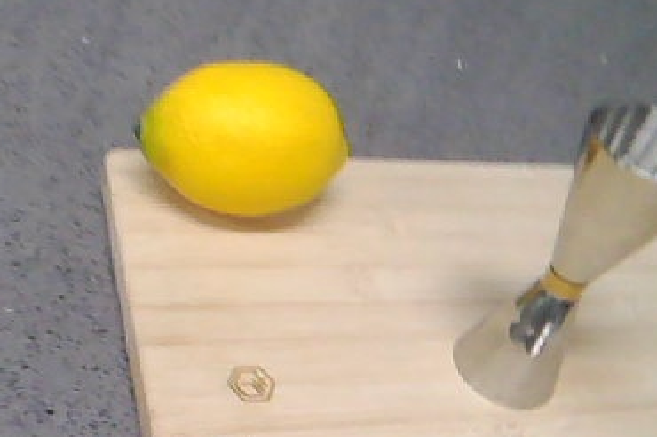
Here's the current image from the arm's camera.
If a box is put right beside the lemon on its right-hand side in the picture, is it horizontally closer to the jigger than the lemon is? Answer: yes
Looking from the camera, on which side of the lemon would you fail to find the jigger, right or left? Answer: left
